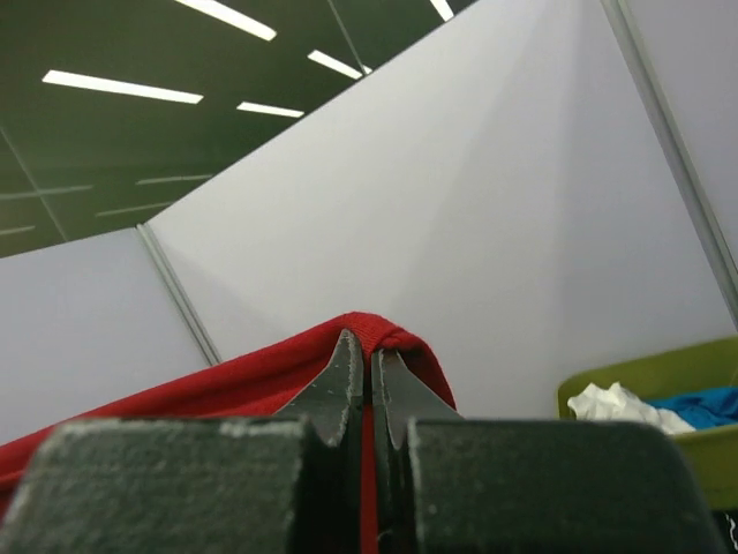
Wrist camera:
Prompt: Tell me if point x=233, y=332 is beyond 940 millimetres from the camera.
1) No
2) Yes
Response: 2) Yes

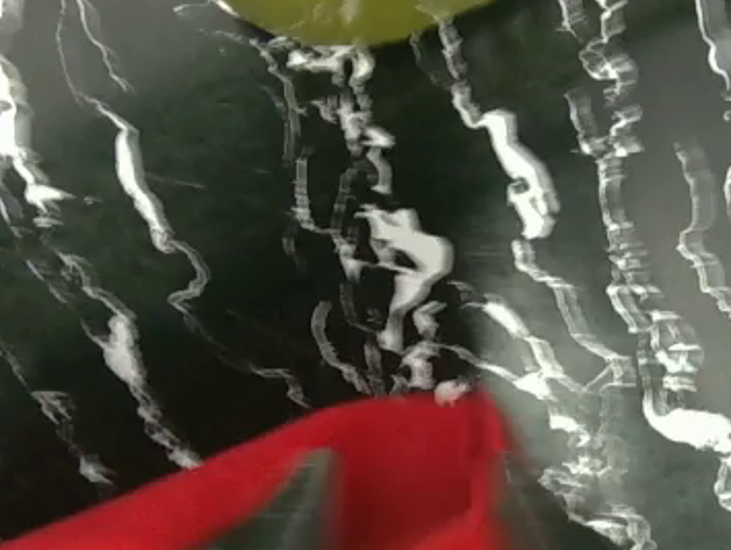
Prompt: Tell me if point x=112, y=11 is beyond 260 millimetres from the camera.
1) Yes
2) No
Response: 1) Yes

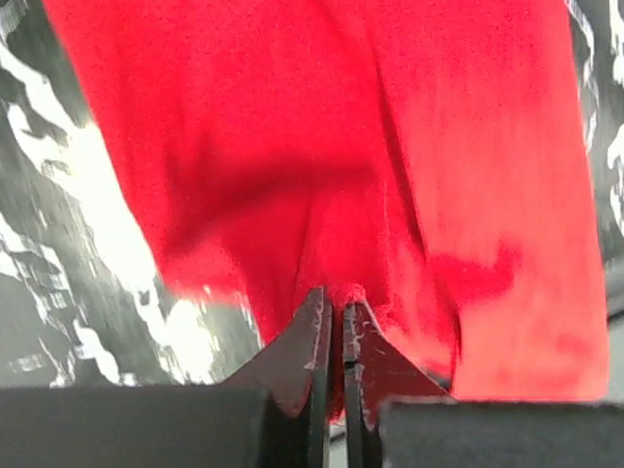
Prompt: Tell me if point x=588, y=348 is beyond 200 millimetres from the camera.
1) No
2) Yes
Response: 2) Yes

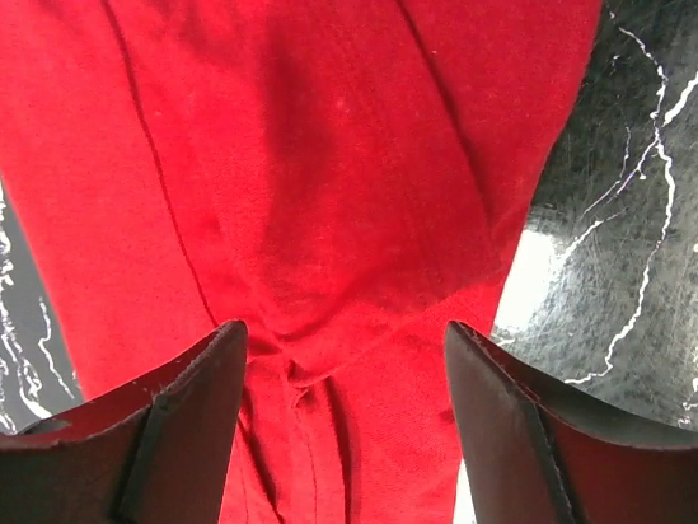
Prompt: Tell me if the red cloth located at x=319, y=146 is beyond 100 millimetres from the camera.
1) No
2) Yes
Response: 2) Yes

